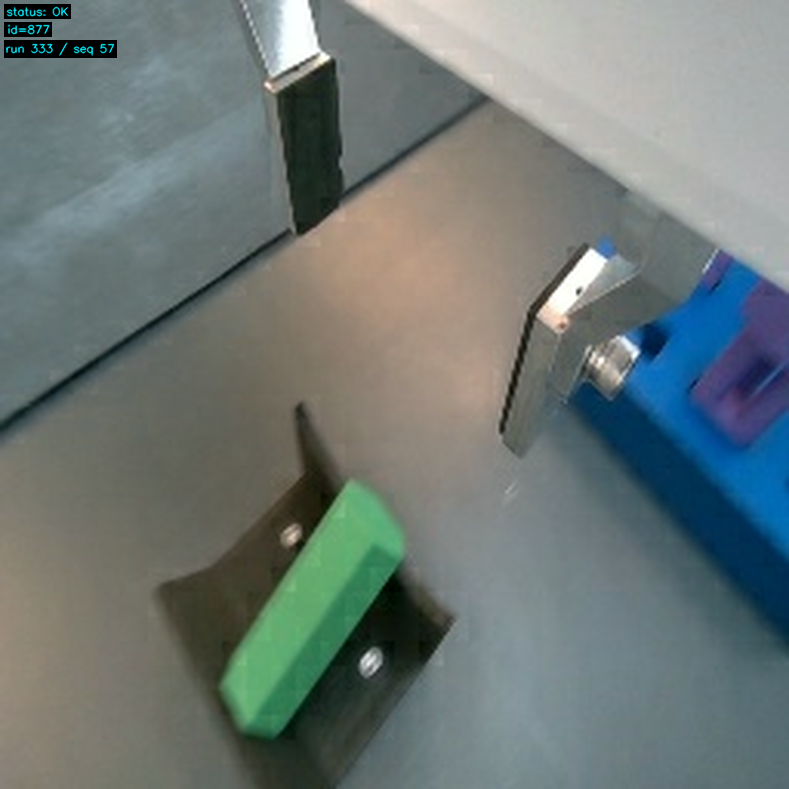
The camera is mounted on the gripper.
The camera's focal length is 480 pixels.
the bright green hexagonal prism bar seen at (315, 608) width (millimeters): 38
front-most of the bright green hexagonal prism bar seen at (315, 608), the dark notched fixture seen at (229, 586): bright green hexagonal prism bar
